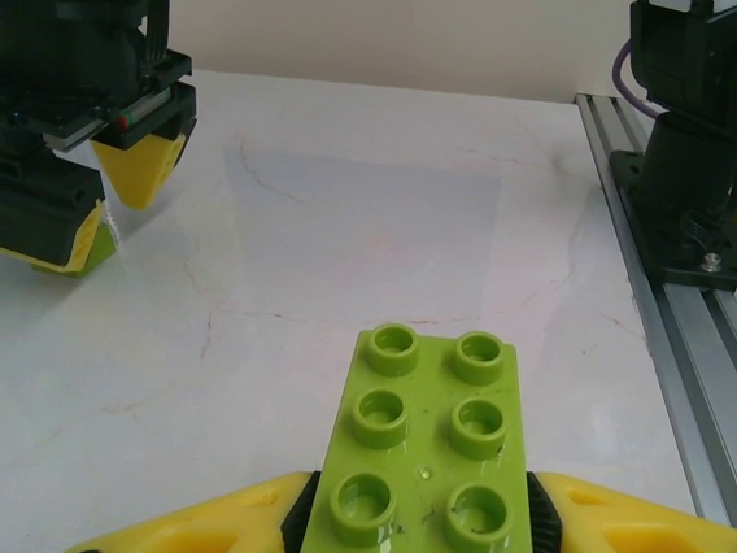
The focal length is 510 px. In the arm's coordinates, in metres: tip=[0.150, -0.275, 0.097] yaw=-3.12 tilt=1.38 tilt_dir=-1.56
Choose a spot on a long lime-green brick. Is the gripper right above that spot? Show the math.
Long lime-green brick: pixel (428, 466)
Where the gripper would land: (424, 498)
Gap right in the picture: about 0.000 m
Gap up in the picture: about -0.004 m
Picture right, in the arm's axes = (cos(yaw), sin(yaw)) = (cos(-3.12), sin(-3.12)) = (-1.000, -0.022)
Picture up, in the arm's axes = (-sin(yaw), cos(yaw)) = (0.022, -1.000)
Move = gap right * picture right + gap up * picture up = 0.000 * (-1.000, -0.022) + (-0.004) * (0.022, -1.000) = (0.000, 0.004) m
Goal = tip + move = (0.150, -0.275) + (0.000, 0.004) = (0.150, -0.271) m
Length of the move = sqrt(0.000^2 + 0.004^2) = 0.004 m
Lined up (within 0.02 m)? 0.004 < 0.02, so yes
